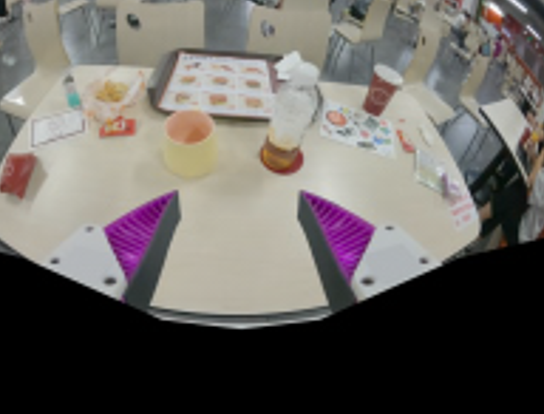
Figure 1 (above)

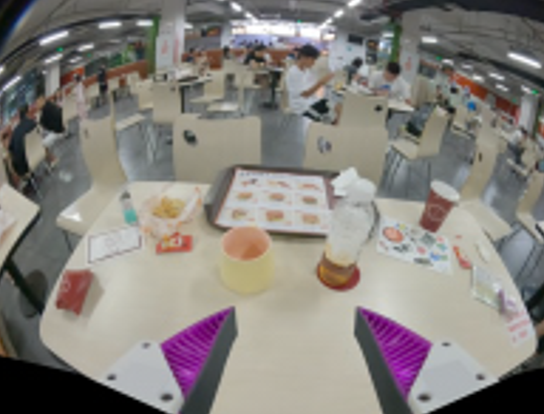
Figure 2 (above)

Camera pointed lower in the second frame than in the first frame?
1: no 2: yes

1

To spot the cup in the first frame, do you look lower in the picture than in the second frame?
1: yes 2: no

2

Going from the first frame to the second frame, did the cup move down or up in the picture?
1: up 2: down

2

